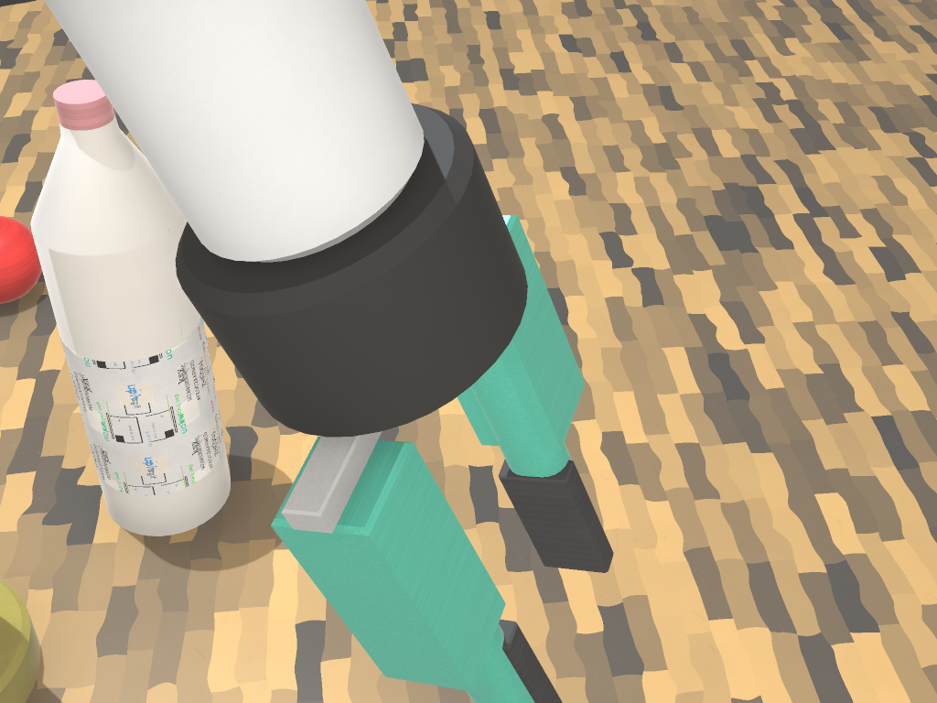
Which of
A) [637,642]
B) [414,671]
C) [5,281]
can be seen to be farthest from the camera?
[5,281]

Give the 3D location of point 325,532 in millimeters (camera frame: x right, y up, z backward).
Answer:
(-25, -32, -202)

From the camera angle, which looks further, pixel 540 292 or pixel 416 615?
pixel 540 292

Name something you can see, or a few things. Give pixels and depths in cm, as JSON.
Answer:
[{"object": "bottle", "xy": [129, 323], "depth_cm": 67.8}]

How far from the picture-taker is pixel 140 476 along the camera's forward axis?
754mm

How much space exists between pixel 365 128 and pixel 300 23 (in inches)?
0.81

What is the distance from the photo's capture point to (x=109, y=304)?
26.24 inches

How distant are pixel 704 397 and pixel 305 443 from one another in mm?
315

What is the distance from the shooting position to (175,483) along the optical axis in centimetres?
76.5

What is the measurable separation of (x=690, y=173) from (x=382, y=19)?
0.518 metres

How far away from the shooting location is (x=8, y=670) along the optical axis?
0.664 m

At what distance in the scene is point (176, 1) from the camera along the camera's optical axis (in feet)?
0.510

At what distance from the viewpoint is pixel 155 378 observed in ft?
2.323

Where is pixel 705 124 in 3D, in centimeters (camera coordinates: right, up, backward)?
(26.2, 25.2, -127.0)

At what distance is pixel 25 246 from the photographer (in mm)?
970

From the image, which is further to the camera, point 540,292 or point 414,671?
point 540,292

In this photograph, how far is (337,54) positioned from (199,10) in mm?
23

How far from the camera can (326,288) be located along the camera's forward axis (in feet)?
0.601
